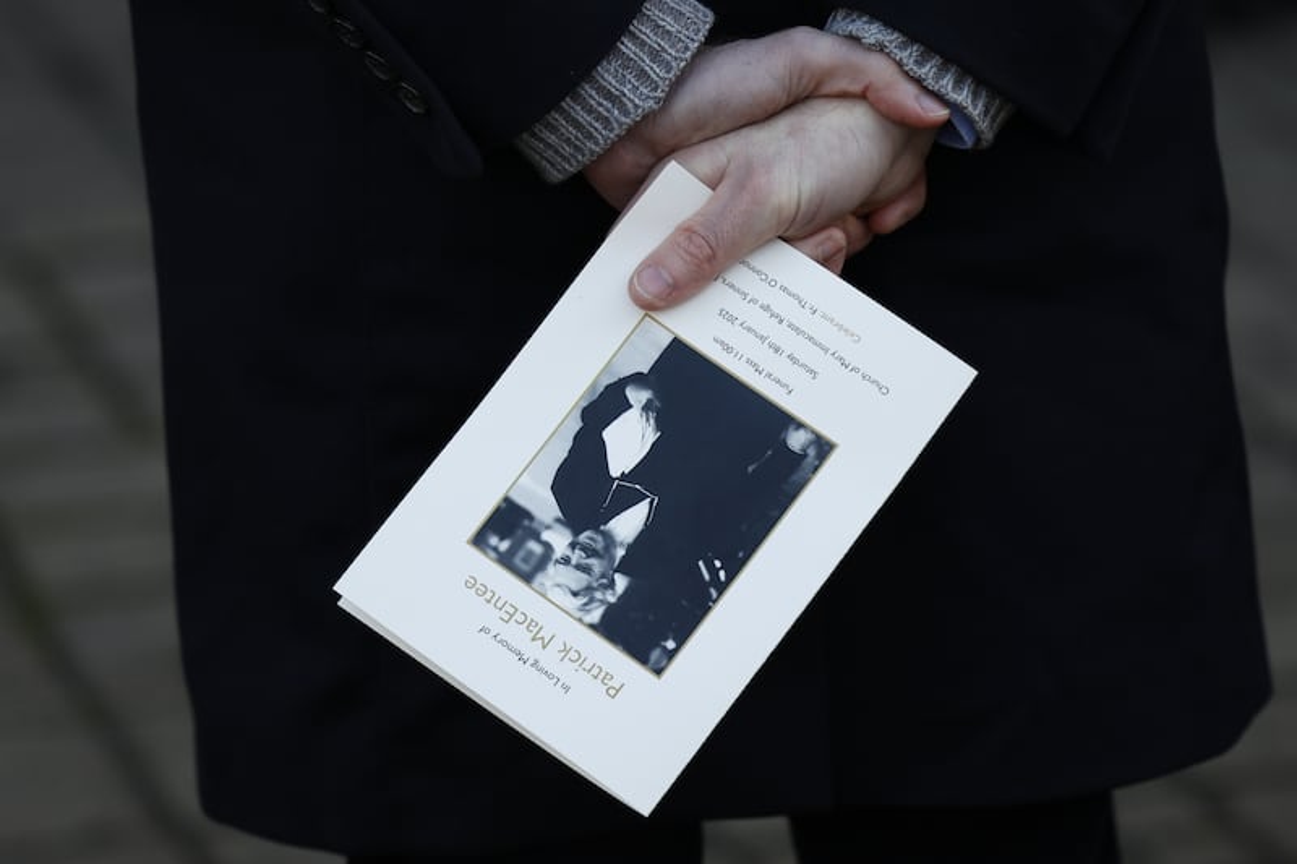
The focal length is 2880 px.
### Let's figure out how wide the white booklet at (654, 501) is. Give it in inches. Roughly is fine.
Approximately 6 in

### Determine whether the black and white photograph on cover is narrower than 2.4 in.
Nope

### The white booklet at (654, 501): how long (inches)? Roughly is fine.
Approximately 8 in

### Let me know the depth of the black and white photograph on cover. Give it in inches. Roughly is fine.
Approximately 43 in

